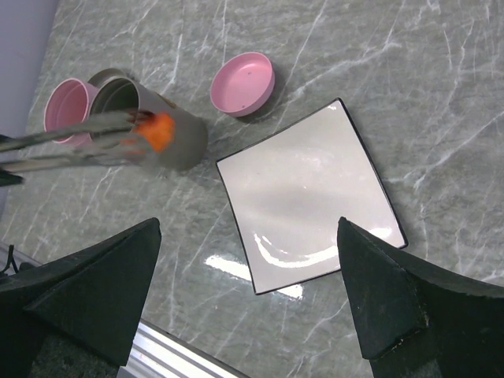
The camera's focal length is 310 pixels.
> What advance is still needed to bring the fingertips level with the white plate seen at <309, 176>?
Roughly 21.3 cm.
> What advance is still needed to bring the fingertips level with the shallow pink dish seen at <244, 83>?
Roughly 38.4 cm.
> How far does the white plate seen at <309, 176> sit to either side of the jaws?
Right 7.6 cm.
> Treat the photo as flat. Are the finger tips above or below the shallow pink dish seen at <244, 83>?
Below.
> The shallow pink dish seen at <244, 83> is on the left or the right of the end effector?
Left.
